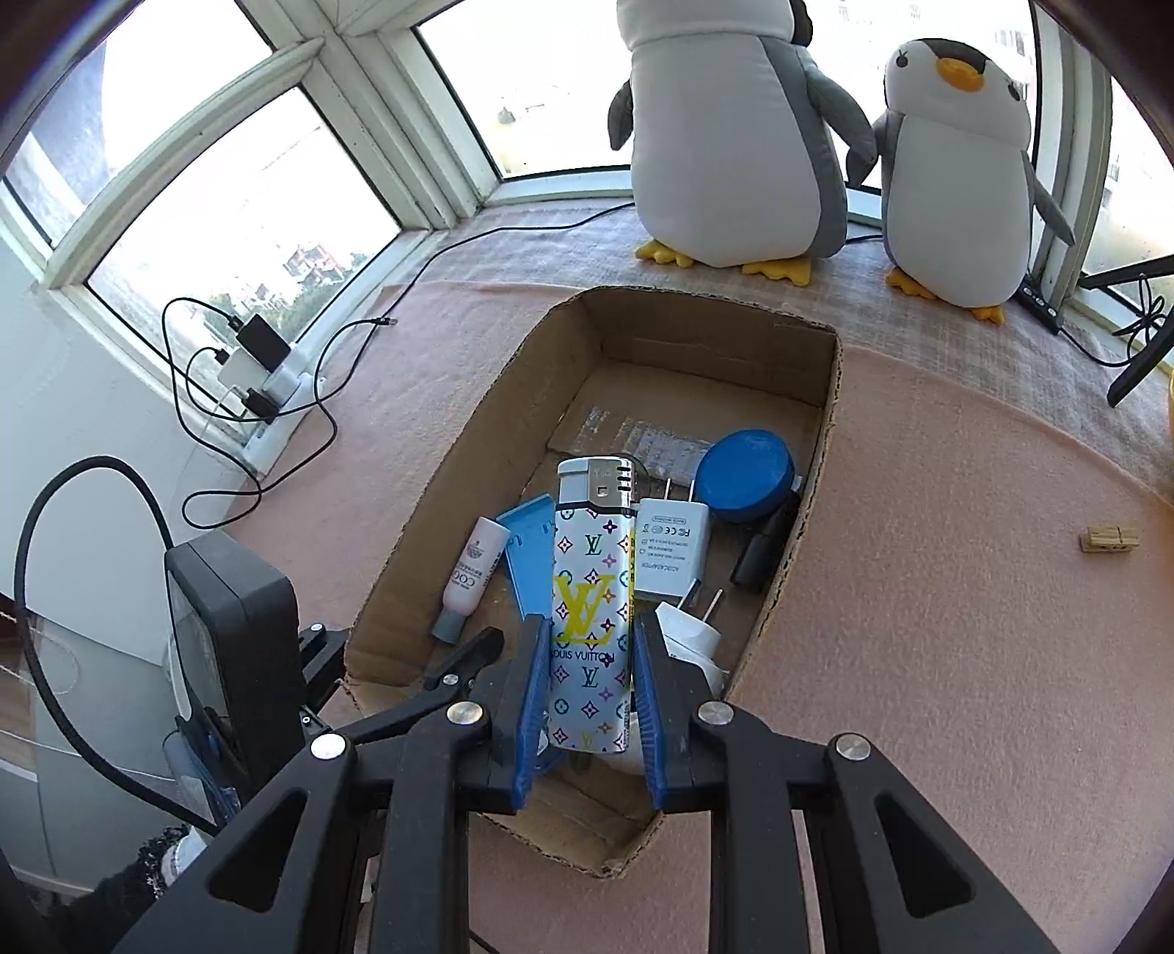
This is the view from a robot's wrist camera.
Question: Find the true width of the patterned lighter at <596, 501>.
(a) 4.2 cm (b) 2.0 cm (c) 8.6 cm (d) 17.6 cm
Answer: b

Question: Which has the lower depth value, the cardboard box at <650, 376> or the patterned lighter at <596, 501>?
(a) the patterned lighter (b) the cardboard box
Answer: a

